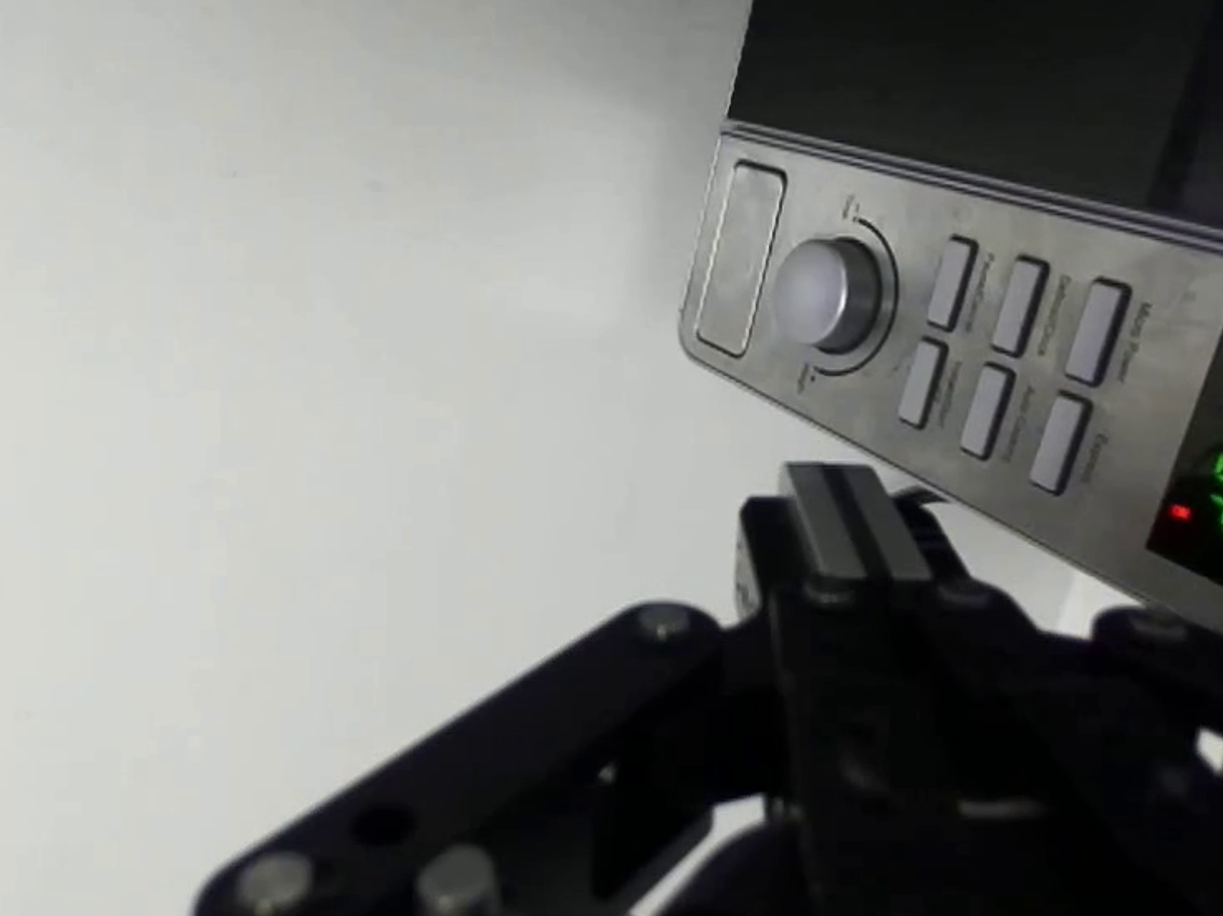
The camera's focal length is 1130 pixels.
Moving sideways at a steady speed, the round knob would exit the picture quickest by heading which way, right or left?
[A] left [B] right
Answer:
[B] right
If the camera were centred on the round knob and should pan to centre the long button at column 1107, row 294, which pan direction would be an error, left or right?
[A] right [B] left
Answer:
[B] left
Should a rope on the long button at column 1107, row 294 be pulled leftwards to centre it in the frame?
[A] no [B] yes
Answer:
[B] yes
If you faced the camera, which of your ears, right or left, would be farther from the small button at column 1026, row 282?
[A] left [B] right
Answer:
[B] right
